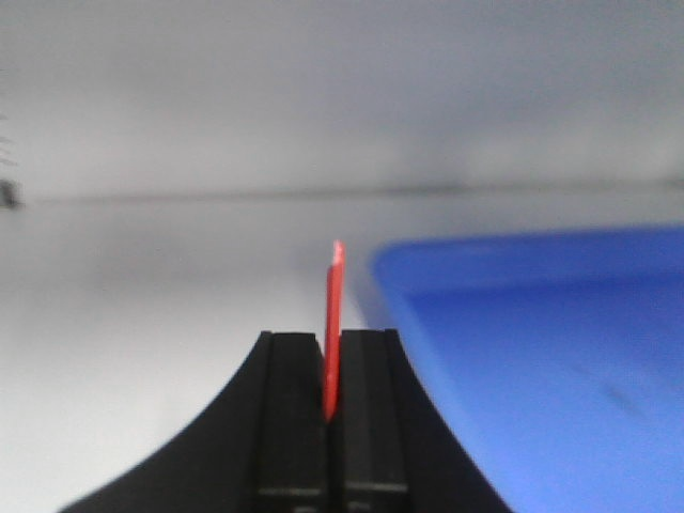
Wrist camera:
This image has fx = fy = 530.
Input: The surface at column 286, row 274 further away than the surface at column 173, row 383? (yes/no)
Output: Yes.
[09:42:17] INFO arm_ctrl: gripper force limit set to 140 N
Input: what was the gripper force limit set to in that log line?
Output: the gripper force limit was set to 140 N.
Input: depth of the surface at column 666, row 382
I need it in centimetres. Just the number.
Output: 32.0
Input: Say how far the spot seen at column 337, row 280 is from the surface at column 105, row 60. I need it in centimetres. Just the number.
Output: 38.2
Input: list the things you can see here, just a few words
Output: black gripper, thin red object, blue tray, pale surface
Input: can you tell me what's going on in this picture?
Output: a black gripper is holding a thin red object upright over a pale surface, with a blue tray or bin off to the right.
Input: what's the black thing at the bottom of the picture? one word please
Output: gripper
Input: Is the spot seen at column 337, row 280 or is the surface at column 191, row 413 the farther one from the camera?
Output: surface at column 191, row 413
